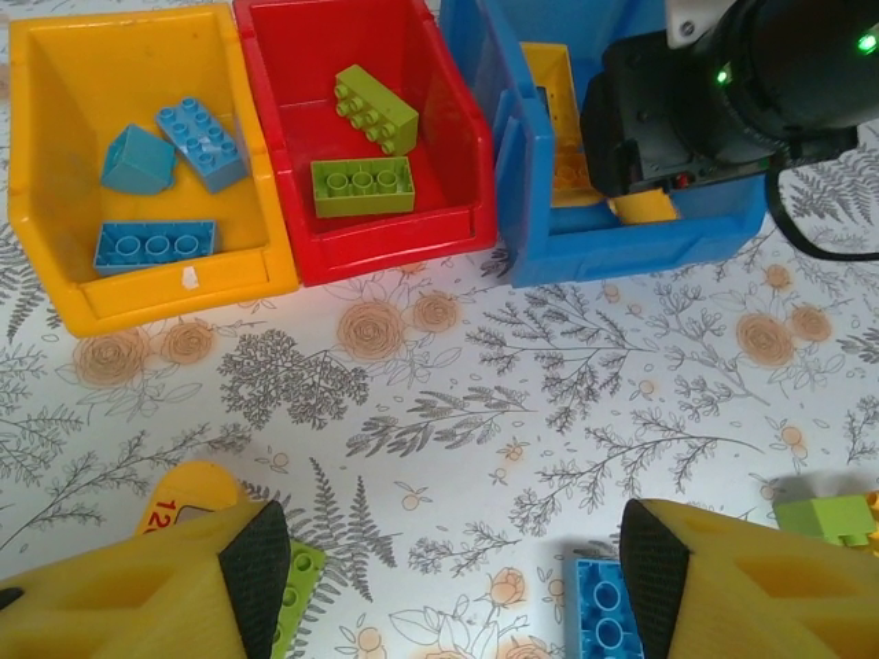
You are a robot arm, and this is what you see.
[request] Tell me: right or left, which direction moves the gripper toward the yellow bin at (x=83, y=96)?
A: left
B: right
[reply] A
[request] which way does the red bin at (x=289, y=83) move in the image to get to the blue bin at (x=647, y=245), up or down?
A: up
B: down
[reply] B
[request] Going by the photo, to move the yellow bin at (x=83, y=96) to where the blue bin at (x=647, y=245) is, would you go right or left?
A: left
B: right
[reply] B
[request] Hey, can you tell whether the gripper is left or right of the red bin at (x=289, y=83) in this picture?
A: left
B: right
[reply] B
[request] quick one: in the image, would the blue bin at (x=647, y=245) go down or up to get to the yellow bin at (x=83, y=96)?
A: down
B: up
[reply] B
